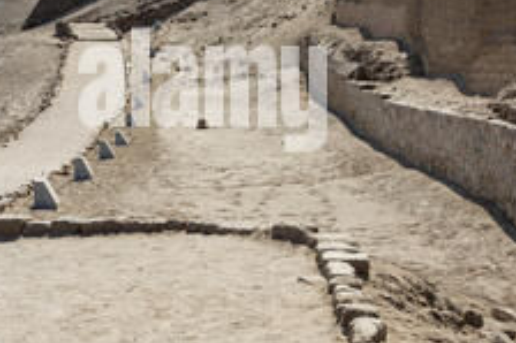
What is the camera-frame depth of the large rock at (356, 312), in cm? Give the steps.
Edge pixels: (336, 318), (376, 308)
Actual size across the line of sight ≈ 29.9 cm
Apparent size = sqrt((376 - 336)^2 + (318 - 308)^2) = 41 px
Focal length ≈ 850 px
Depth = focal length * actual size / apparent size = 850 * 29.9 / 41 = 619.9 cm
